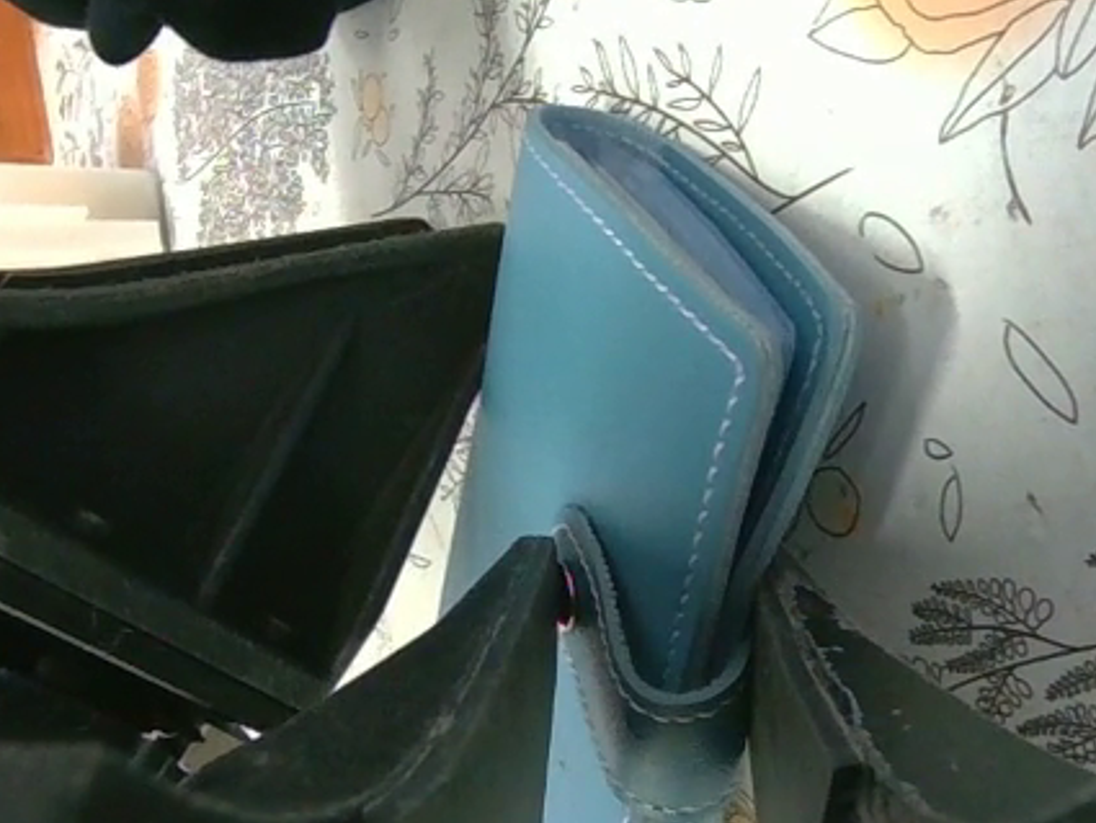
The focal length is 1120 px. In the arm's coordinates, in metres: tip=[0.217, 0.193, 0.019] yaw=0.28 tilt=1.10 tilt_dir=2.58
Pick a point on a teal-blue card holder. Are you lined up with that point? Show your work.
Teal-blue card holder: at (638, 370)
Where the gripper would land if lowered vertically: (652, 570)
Gap right in the picture ≈ 0.010 m
Gap up in the picture ≈ 0.027 m
Picture right, in the arm's axes = (cos(yaw), sin(yaw)) = (cos(0.28), sin(0.28)) = (0.961, 0.276)
Picture up, in the arm's axes = (-sin(yaw), cos(yaw)) = (-0.276, 0.961)
Move = gap right · picture right + gap up · picture up = 0.010 · (0.961, 0.276) + 0.027 · (-0.276, 0.961) = (0.002, 0.029) m
Goal = tip + move = (0.217, 0.193) + (0.002, 0.029) = (0.219, 0.222) m
Length of the move = √(0.002² + 0.029²) = 0.029 m
Lined up (within 0.02 m)? 0.029 ≥ 0.02, so no
